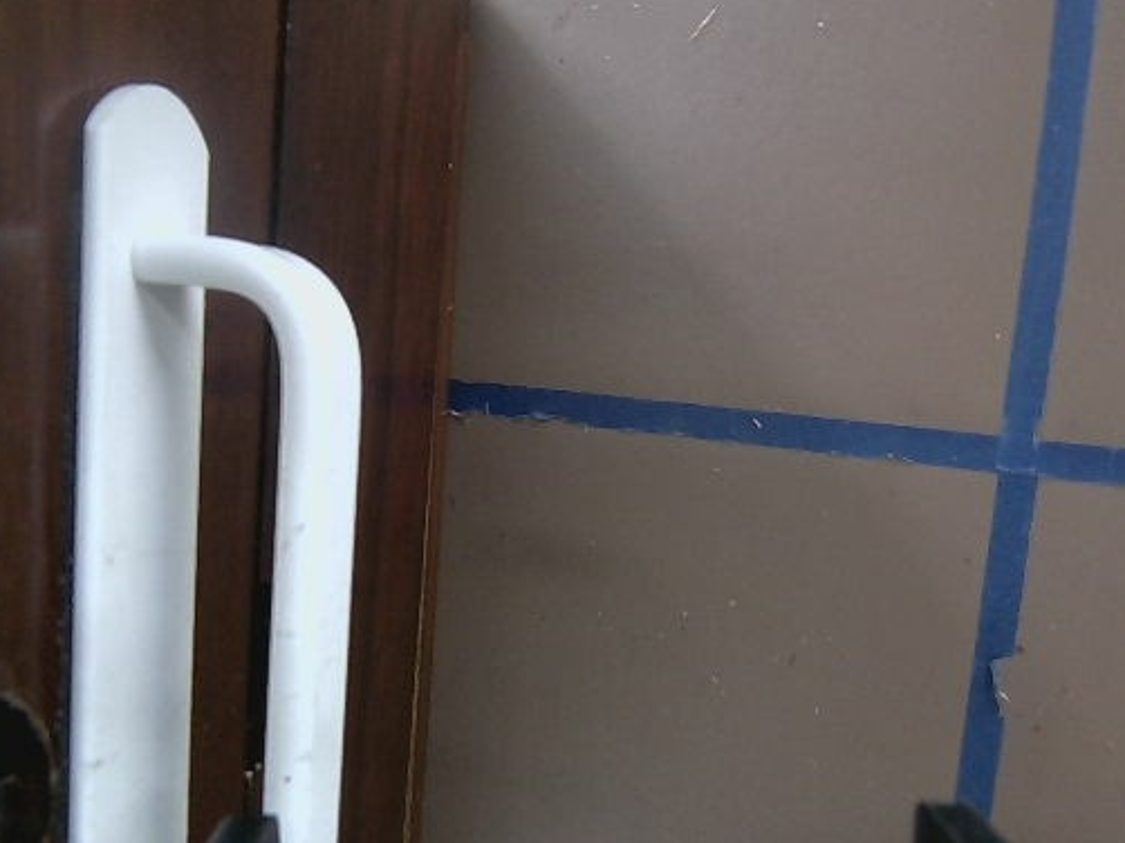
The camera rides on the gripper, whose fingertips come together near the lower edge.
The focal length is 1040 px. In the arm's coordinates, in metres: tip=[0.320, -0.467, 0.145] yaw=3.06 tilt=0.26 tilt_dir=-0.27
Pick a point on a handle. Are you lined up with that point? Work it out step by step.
Handle: pixel (153, 261)
Where the gripper would land: (685, 629)
Gap right in the image ~ -0.058 m
Gap up in the image ~ 0.088 m
Image right, in the arm's axes = (cos(yaw), sin(yaw)) = (cos(3.06), sin(3.06)) = (-0.997, 0.082)
Image up, in the arm's axes = (-sin(yaw), cos(yaw)) = (-0.082, -0.997)
Move = gap right * image right + gap up * image up = -0.058 * (-0.997, 0.082) + 0.088 * (-0.082, -0.997) = (0.051, -0.092) m
Goal = tip + move = (0.320, -0.467) + (0.051, -0.092) = (0.371, -0.559) m
Length of the move = sqrt(0.051**2 + (-0.092)**2) = 0.105 m
Lined up (within 0.02 m)? 0.105 >= 0.02, so no
